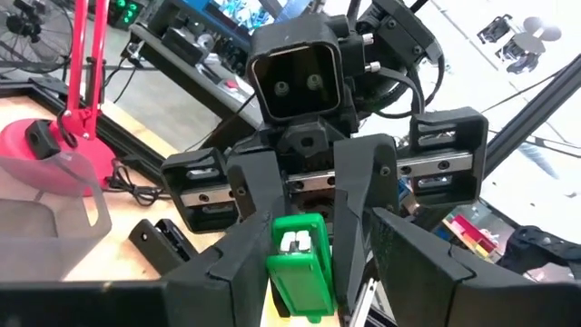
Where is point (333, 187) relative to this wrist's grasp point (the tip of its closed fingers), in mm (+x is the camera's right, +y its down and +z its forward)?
(13, -7, 59)

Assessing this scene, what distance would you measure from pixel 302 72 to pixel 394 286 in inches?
4.37

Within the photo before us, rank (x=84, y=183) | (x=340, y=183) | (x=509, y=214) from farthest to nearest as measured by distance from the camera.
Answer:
(x=509, y=214) > (x=84, y=183) > (x=340, y=183)

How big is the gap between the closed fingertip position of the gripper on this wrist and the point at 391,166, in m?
0.056

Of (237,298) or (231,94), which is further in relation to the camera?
(231,94)

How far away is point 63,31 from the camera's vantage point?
77.30 inches

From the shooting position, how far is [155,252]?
1.322 feet

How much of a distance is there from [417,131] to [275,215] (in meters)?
0.091

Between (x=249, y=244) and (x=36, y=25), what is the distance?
2.625 meters

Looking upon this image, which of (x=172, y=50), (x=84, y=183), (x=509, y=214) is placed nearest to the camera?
(x=84, y=183)

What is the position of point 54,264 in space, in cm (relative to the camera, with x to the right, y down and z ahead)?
(-22.8, 9.4, 27.7)

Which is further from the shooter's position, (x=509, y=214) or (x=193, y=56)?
(x=509, y=214)

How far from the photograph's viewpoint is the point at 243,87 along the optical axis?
1105 millimetres

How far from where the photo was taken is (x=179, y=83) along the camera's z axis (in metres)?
0.854

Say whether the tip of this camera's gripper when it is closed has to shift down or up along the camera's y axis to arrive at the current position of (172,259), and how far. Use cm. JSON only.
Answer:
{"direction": "down", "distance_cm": 10.7}

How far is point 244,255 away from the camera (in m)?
0.070

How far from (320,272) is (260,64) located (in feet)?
0.341

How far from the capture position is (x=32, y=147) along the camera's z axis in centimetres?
38.3

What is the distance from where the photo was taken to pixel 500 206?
12.653 ft

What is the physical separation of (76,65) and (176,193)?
347mm

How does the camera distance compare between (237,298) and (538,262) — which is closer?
(237,298)

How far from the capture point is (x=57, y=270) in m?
0.286

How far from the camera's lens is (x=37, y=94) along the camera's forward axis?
499mm

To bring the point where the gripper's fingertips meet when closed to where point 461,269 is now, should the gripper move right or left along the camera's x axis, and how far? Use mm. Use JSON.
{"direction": "right", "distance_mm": 26}

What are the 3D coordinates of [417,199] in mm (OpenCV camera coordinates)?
(75, 20, 178)

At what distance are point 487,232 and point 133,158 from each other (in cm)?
434.9

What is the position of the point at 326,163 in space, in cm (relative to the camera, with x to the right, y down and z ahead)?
(1.9, -0.2, 17.0)
